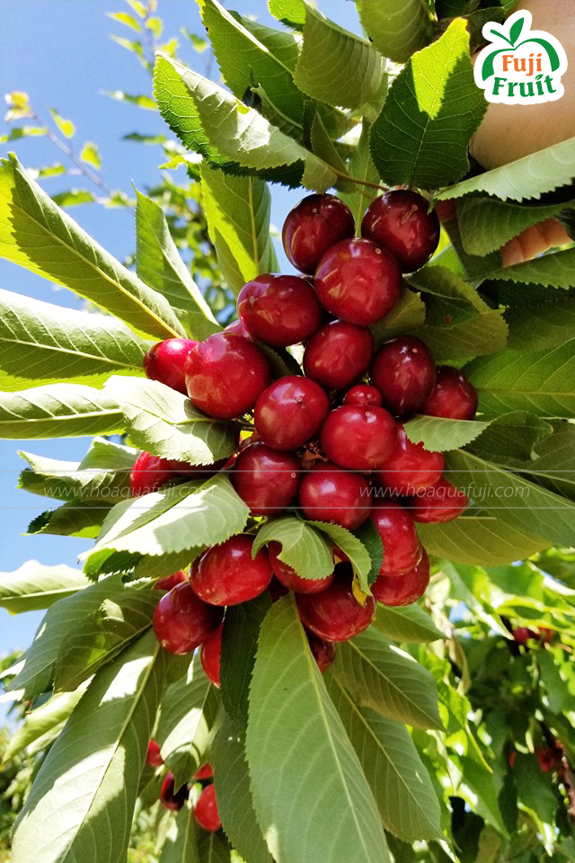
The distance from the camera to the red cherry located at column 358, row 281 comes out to 25.7 centimetres.
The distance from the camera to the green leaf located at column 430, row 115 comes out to 25.4 centimetres.
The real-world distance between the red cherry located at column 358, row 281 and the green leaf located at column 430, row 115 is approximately 5.2 centimetres.
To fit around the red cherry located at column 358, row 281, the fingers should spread 2.6 centimetres.
